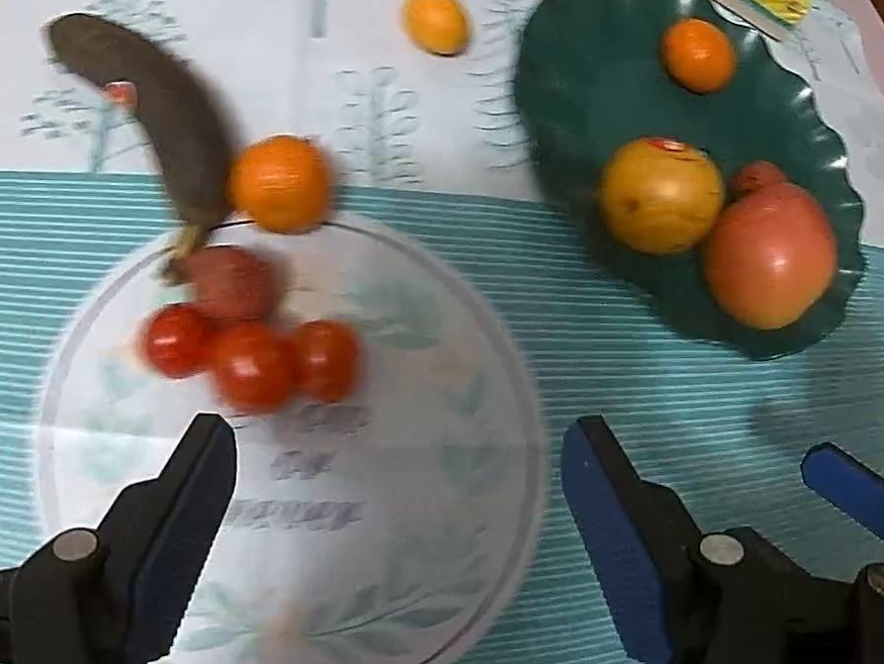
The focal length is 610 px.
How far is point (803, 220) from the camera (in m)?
0.22
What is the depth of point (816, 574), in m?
0.23
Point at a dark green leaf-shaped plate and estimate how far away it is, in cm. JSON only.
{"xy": [594, 85], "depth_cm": 30.9}
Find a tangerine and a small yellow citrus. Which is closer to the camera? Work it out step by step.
Tangerine: at (282, 184), depth ≈ 22.1 cm
Small yellow citrus: at (435, 19), depth ≈ 28.2 cm
Depths: 22.1 < 28.2
Answer: tangerine
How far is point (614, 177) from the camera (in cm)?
25.2
